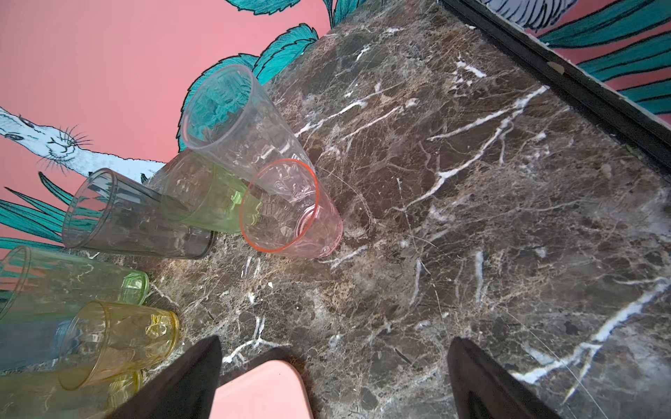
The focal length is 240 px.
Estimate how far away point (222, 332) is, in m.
0.30
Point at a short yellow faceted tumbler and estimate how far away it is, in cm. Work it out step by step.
Location: (120, 339)
Edges: (104, 302), (125, 373)
Apparent span = sqrt((125 - 104)^2 + (373 - 302)^2) = 74 px
Actual span: about 8.1 cm
Depth = focal length * actual span / apparent span = 240 * 8.1 / 74 = 26.3 cm
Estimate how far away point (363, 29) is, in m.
0.37
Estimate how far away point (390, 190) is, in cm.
26.9
